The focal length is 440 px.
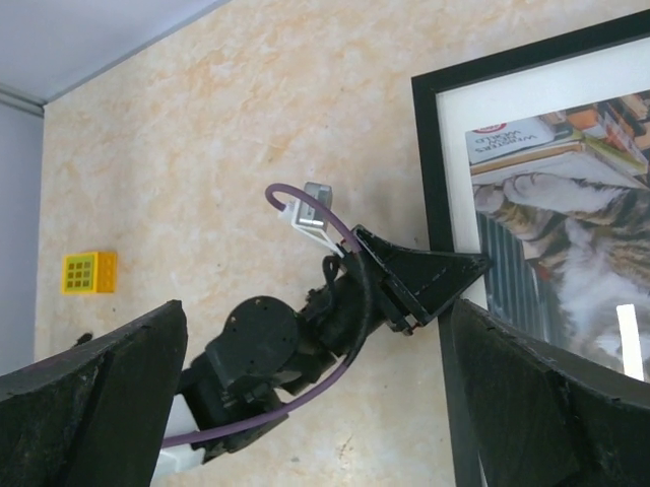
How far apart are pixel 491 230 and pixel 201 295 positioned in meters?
0.39

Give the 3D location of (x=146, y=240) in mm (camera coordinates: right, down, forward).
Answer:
(-270, -4, 669)

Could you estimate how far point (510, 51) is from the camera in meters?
0.42

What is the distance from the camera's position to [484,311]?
12.7cm

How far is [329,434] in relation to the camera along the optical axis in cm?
47.3

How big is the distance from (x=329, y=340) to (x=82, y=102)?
2.371 feet

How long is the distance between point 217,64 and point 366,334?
478 millimetres

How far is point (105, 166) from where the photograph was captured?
749 mm

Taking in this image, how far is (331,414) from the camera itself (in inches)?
18.72

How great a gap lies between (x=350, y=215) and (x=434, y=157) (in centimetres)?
11.7

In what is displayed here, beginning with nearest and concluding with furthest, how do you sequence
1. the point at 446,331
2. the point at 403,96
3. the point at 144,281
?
the point at 446,331 < the point at 403,96 < the point at 144,281

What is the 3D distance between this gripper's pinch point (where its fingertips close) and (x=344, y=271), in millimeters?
233

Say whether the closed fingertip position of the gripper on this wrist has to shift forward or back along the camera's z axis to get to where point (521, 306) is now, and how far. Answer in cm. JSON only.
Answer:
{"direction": "forward", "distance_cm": 22.2}

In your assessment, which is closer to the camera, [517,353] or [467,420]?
[517,353]

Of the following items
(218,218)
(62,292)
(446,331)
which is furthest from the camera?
(62,292)

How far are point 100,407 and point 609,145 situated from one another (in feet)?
1.34

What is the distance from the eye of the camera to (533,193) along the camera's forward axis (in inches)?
15.01

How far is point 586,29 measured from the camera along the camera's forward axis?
1.273 ft

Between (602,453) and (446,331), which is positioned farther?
(446,331)

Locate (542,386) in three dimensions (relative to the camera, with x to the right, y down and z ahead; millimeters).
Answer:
(43, 28, 85)

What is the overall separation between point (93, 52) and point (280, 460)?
740 millimetres

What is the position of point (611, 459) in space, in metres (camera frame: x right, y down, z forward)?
(0.043, 0.033, 0.065)

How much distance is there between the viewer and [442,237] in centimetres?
40.4

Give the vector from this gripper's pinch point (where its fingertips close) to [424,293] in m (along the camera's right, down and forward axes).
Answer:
(0.084, 0.020, 0.213)

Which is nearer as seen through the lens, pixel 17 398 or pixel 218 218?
pixel 17 398

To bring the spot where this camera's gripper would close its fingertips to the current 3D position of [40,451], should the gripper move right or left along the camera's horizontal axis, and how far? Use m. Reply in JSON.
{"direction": "left", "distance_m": 0.045}

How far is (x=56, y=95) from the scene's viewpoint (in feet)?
2.85
